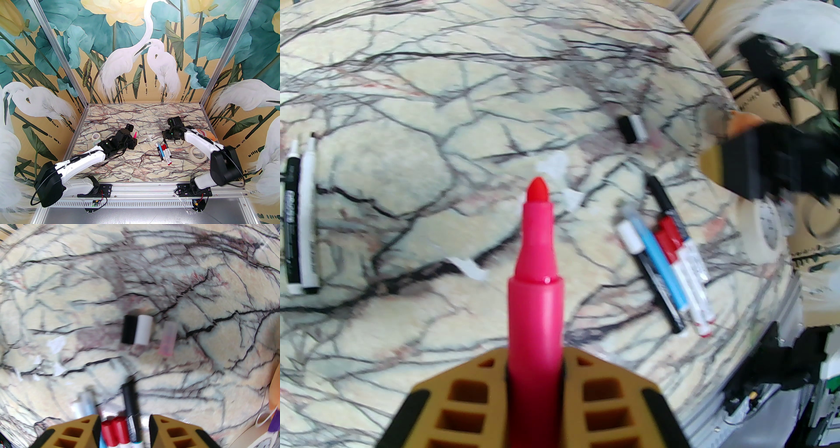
farther from lens, point (520, 281) or the veined marble-patterned table seen at (412, 110):
veined marble-patterned table seen at (412, 110)
dist the bright pink plastic marker seen at (536, 271) to the veined marble-patterned table seen at (412, 110) (mm):
227
sensor-to-point (518, 294) distance (mm):
71
